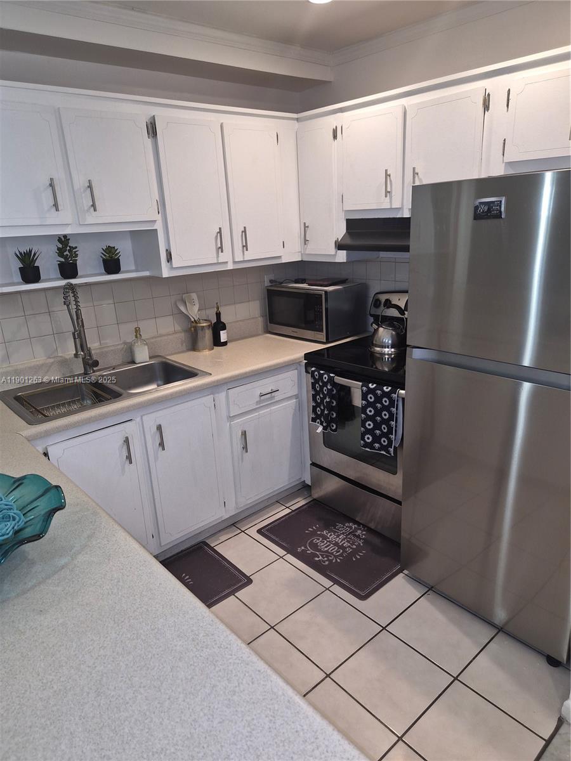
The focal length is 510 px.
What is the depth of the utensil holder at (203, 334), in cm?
305.9
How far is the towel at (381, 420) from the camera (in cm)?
244.4
